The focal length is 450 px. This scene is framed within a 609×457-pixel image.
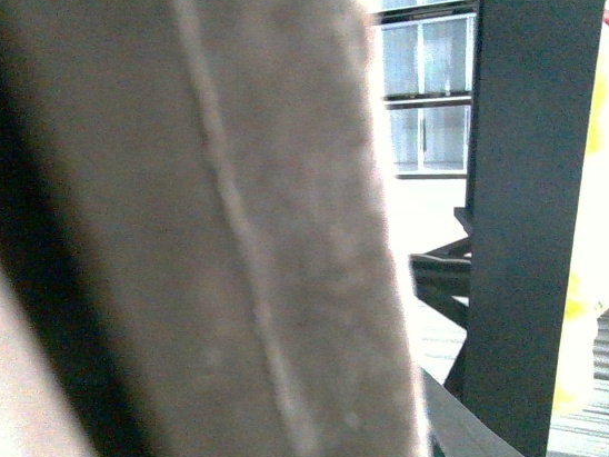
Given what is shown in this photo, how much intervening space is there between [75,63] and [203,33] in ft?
0.057

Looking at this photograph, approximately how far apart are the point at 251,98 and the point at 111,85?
18 millimetres

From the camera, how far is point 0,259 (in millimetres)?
59

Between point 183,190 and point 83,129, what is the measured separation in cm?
1.5

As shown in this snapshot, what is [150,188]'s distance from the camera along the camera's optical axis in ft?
0.196

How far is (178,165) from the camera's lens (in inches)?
2.32

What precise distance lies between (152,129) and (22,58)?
19mm

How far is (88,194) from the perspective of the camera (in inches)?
2.38

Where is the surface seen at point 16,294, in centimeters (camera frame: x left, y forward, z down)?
(4.1, 6.1, 0.9)

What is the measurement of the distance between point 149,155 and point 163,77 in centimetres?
1.0

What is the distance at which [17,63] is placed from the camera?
5.6cm

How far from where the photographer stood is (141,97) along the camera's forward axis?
0.185 ft

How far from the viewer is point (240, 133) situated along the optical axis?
0.191 ft

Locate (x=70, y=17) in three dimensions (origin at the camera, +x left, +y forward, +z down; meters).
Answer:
(0.029, 0.054, -0.027)

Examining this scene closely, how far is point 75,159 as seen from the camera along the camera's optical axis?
0.059 m

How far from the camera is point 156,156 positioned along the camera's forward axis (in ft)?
0.192

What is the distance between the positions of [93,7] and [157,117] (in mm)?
15

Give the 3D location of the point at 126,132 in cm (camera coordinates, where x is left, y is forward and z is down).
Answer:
(2.4, 5.8, -1.3)
